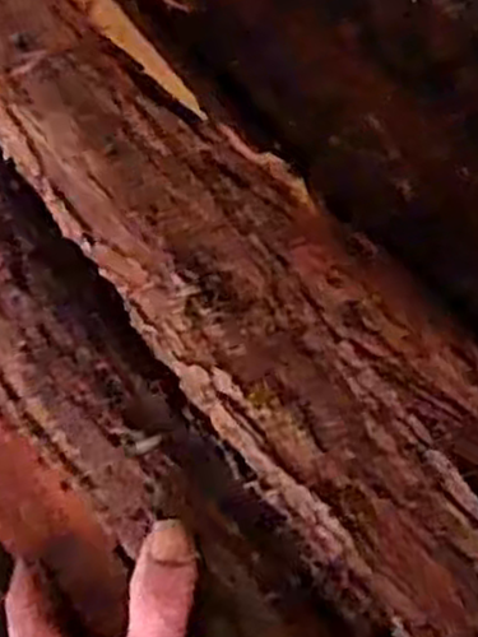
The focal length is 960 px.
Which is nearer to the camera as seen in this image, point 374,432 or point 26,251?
point 374,432

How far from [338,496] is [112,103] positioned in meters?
0.204

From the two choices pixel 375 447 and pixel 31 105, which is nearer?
pixel 375 447

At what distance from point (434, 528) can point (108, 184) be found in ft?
0.660

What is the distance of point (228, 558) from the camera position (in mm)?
410

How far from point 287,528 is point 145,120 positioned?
193mm

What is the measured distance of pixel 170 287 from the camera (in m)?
0.416

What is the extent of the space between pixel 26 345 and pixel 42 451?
48 mm

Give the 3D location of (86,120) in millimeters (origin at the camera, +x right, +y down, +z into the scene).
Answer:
(-69, -90, 437)

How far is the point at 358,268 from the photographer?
0.470 metres

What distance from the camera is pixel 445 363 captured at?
1.487 ft

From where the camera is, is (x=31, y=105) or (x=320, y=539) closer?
(x=320, y=539)

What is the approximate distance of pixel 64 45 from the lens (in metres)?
0.453

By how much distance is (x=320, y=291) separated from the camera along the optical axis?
1.435ft

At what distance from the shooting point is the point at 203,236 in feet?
1.380

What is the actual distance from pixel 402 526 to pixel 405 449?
0.105 feet

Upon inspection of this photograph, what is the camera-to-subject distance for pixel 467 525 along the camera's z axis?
0.397 m

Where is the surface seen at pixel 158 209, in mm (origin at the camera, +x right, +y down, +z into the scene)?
(-35, -48, 421)

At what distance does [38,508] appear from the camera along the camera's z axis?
459 mm

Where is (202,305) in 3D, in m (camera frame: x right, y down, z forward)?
(-0.015, -0.006, 0.413)

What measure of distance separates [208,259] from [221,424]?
71 mm
